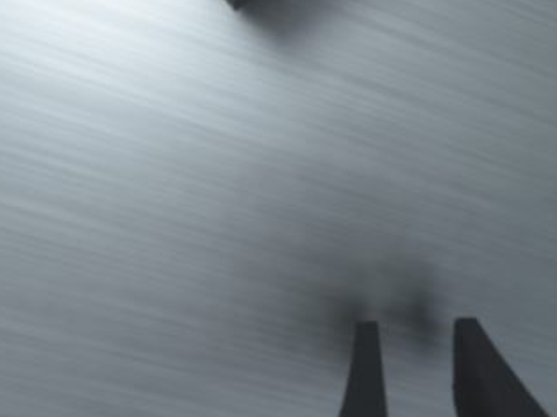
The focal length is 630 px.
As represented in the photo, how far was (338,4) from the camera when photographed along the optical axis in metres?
0.109

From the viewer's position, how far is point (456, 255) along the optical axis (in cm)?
11.7

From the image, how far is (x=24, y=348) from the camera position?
11.7cm

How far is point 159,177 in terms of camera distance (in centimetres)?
11.3

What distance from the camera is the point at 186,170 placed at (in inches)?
4.45
